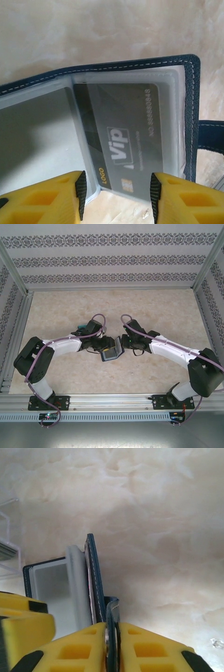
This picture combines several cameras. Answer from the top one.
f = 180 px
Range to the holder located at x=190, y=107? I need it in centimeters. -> 10.1 cm
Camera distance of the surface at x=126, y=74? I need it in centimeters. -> 9.5 cm
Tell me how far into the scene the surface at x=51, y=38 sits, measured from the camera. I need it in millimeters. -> 107 mm
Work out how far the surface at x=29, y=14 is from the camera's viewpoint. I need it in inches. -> 3.8 in
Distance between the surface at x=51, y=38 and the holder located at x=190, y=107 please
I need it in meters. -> 0.089 m
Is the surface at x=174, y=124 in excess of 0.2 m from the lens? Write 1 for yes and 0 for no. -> 0
